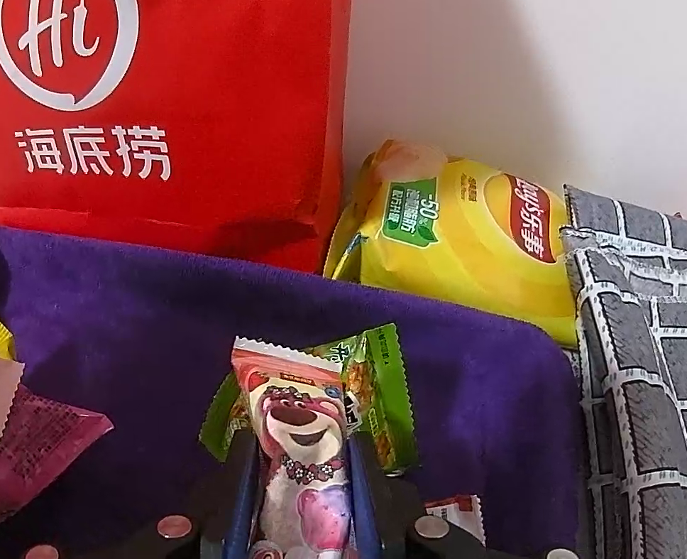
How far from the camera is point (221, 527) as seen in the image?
0.232 ft

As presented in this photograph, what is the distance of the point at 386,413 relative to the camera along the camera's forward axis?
0.148 m

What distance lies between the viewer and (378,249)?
0.211 metres

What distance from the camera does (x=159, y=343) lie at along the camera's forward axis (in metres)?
0.202

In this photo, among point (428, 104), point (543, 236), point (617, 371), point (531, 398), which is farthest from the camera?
point (428, 104)

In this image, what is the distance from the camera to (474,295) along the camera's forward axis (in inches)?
8.16

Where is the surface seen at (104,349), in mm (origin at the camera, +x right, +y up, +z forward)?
(-121, -34, 197)

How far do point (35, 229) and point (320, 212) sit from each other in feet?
0.555

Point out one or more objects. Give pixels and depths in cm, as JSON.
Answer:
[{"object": "purple cloth", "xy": [150, 333], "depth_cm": 20.5}, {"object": "bear-print candy packet", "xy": [297, 532], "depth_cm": 9.0}, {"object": "red bag", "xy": [123, 48], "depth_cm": 13.5}]

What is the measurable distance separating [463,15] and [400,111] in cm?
7.9

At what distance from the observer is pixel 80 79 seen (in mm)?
145

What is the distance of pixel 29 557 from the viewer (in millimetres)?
51

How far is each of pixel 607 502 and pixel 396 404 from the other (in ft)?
0.388

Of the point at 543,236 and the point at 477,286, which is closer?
the point at 477,286

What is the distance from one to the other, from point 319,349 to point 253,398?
3.4 cm

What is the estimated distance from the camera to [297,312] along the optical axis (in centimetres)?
20.1

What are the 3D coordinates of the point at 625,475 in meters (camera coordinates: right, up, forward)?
(0.110, -0.069, 0.129)

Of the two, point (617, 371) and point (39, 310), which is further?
point (39, 310)
